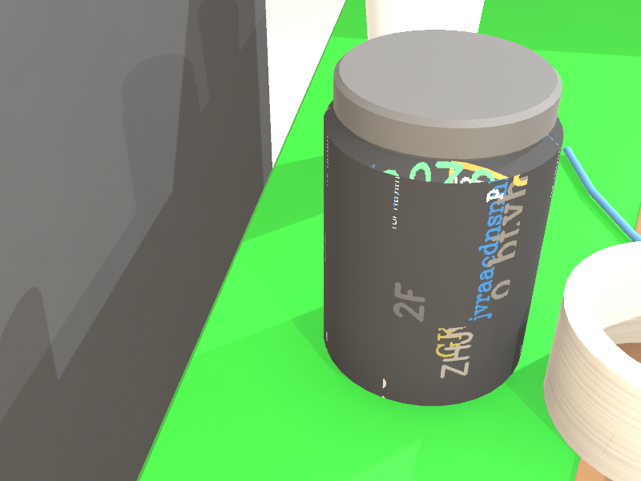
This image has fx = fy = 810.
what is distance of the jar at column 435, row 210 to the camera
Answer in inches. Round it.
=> Around 11 inches.
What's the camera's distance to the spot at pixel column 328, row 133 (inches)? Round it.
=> Around 11 inches.
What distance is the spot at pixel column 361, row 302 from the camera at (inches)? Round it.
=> Around 12 inches.
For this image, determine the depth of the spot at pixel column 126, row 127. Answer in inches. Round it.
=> Around 22 inches.
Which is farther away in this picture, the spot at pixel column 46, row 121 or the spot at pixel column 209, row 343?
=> The spot at pixel column 46, row 121.
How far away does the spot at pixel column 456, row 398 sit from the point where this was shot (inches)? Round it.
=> Around 13 inches.
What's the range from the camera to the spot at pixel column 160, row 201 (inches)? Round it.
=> Around 25 inches.
